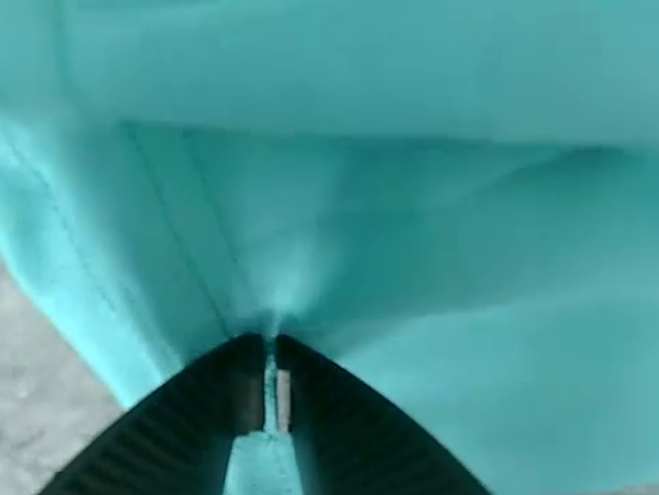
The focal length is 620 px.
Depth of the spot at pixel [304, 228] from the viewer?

109 mm

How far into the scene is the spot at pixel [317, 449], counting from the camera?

98 mm

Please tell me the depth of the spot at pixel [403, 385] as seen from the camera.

133 mm

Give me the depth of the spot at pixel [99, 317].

108 mm

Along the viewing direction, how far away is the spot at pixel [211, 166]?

101 mm

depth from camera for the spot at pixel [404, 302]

120 mm

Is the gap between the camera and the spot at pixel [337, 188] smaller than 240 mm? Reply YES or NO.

YES

